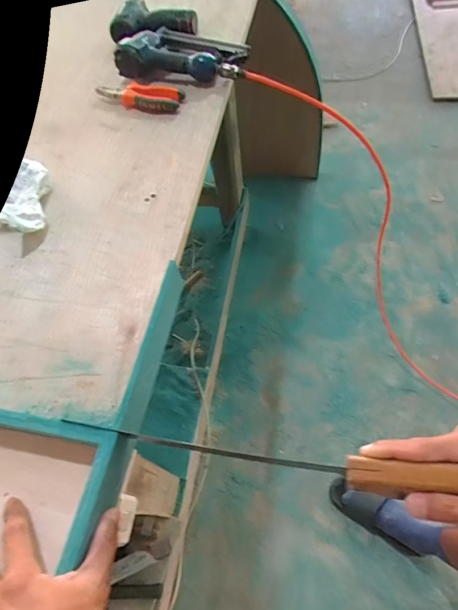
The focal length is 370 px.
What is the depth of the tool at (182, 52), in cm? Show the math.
Edge pixels: (114, 51), (246, 59)
True span parallel to the image plane ≈ 26.9 cm
Span in the image = √((246 − 114)² + (59 − 51)²) = 132 px
Distance from the camera = focal length × true span ÷ span in the image = 370 × 26.9 ÷ 132 = 75.4 cm
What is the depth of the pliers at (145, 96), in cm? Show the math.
Edge pixels: (95, 90), (184, 98)
True span parallel to the image plane ≈ 17.0 cm
Span in the image = √((184 − 95)² + (98 − 90)²) = 89 px
Distance from the camera = focal length × true span ÷ span in the image = 370 × 17.0 ÷ 89 = 70.7 cm
